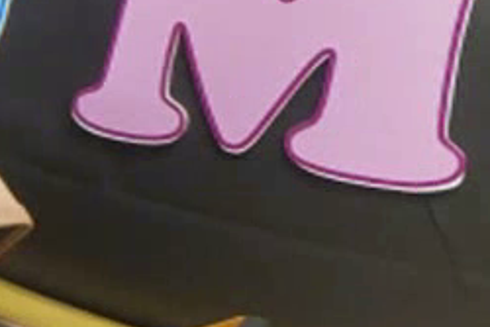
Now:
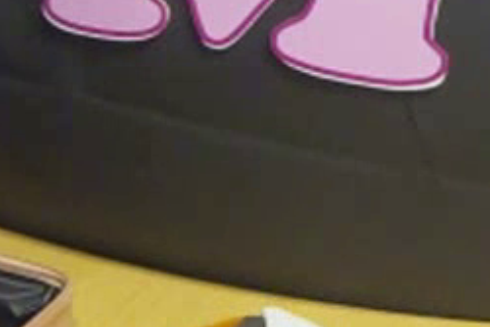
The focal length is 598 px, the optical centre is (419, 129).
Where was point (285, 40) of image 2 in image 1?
[298, 144]
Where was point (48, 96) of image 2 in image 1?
[84, 193]
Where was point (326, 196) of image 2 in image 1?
[352, 295]
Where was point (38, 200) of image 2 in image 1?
[83, 286]
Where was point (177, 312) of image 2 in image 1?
out of view
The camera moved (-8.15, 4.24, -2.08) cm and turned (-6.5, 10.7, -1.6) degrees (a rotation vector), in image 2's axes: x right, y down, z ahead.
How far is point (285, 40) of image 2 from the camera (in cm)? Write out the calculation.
Same point in image 1: (298, 144)
Lens distortion: too large to triangulate
Estimated depth ≈ 51.0 cm
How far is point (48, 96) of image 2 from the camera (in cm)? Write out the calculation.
Same point in image 1: (84, 193)
Lens distortion: too large to triangulate
Estimated depth ≈ 49.2 cm
